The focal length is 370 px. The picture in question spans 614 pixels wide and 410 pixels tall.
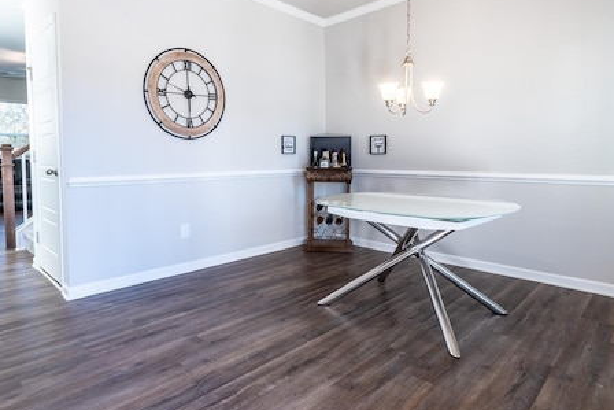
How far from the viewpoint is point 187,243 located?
3201mm

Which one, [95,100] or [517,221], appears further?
[517,221]

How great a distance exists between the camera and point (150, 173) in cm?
290

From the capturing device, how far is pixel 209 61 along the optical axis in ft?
10.3

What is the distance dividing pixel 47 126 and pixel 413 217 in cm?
278

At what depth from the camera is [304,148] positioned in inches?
163

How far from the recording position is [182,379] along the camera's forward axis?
1.74 metres

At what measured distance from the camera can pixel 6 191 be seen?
154 inches

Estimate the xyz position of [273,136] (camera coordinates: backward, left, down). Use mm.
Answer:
(-3795, 358, -725)

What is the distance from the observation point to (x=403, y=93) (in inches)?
112

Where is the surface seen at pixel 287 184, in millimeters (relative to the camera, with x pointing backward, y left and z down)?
(-4001, 224, -236)

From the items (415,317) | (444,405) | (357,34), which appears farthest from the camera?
(357,34)

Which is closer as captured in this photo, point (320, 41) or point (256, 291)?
point (256, 291)

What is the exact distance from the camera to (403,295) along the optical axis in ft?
8.95

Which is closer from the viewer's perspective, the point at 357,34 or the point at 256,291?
the point at 256,291

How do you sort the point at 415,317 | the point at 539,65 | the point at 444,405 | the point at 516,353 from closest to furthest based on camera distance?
1. the point at 444,405
2. the point at 516,353
3. the point at 415,317
4. the point at 539,65

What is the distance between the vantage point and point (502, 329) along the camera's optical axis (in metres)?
2.24

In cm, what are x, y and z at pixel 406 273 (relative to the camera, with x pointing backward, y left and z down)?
(-320, -83, 56)

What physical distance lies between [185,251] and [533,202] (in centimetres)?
288

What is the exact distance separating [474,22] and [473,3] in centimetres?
17

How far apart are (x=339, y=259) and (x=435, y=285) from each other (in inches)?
56.8

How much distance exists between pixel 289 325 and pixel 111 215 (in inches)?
62.1

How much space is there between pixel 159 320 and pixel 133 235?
86 cm
